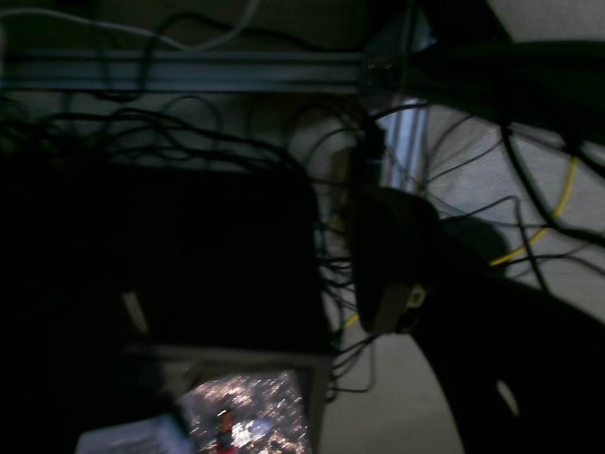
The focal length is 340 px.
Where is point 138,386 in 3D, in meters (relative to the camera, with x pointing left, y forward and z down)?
(0.134, 0.266, 0.130)

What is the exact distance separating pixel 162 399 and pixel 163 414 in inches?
0.64

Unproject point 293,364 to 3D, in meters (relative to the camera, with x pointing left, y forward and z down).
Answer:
(0.007, 0.259, 0.105)

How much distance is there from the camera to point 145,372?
10.25 inches

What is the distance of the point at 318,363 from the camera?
0.857 ft

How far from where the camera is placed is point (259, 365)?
25.8 cm

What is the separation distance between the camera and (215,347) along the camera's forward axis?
9.96 inches

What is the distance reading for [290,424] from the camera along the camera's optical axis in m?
0.269

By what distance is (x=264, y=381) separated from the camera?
0.856 ft

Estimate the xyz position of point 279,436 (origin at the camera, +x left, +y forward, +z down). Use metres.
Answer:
(0.019, 0.270, 0.167)

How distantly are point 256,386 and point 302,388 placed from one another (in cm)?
3.6

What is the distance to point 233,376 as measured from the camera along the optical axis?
10.21 inches

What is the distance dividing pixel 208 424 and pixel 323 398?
97 millimetres

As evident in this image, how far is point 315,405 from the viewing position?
27.6 centimetres

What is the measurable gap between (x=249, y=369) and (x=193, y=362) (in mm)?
44

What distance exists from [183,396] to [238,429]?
52 millimetres

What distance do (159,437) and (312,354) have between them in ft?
0.486

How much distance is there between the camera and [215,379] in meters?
0.260
